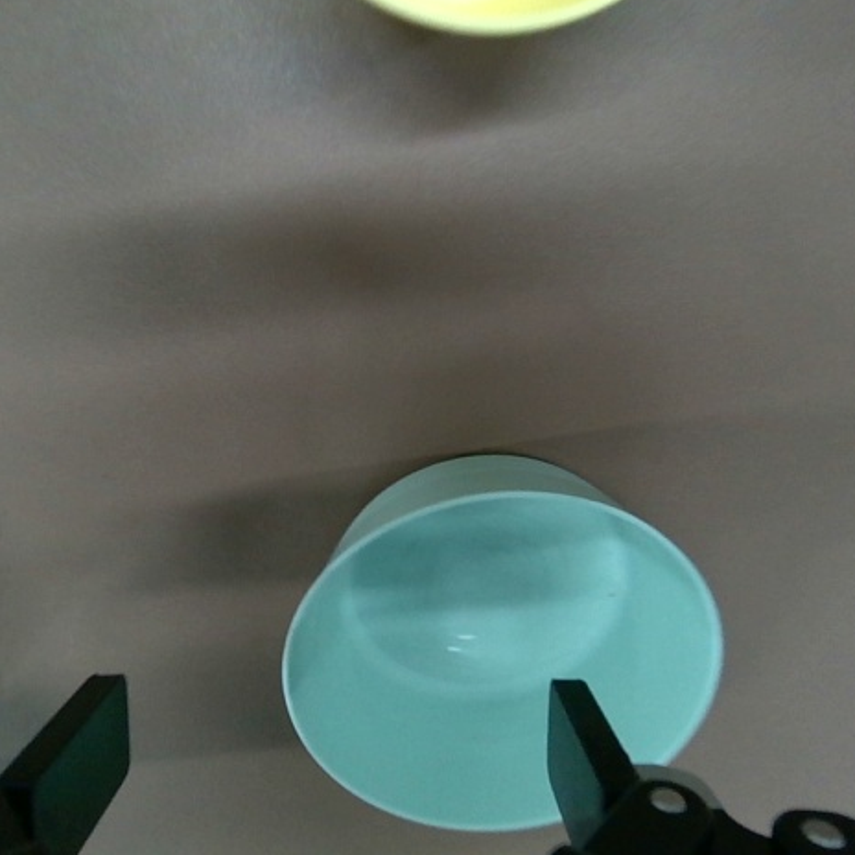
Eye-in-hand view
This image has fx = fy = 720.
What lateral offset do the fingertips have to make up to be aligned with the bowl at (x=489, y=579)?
I'd say 4.4 cm right.

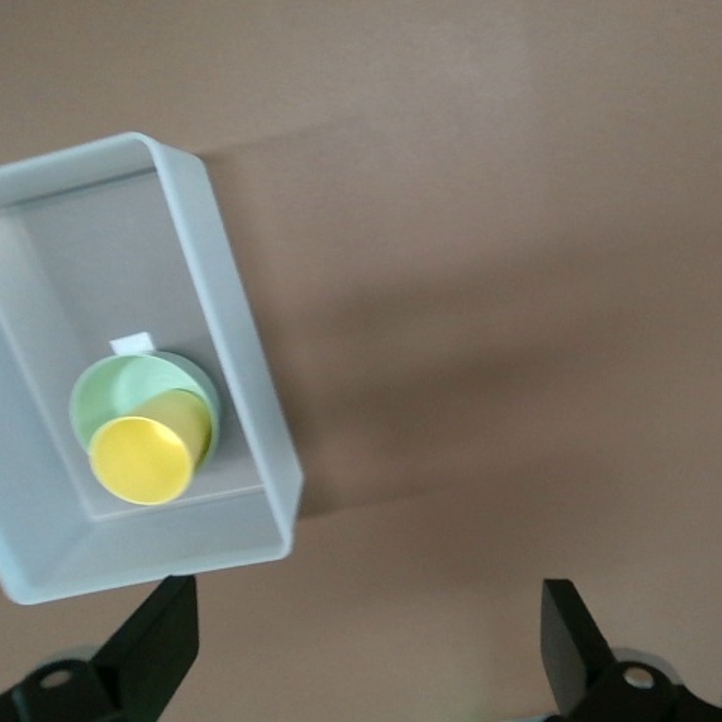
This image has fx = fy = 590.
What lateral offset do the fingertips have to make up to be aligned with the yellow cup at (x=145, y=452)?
I'd say 19.4 cm left.

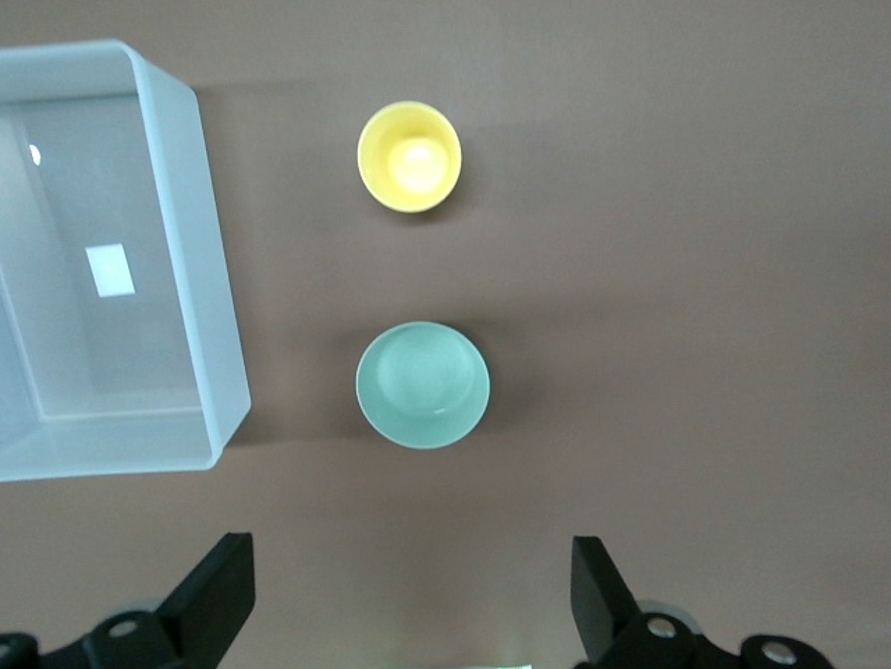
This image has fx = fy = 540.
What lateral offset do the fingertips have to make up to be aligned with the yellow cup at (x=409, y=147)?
I'd say 2.5 cm left.

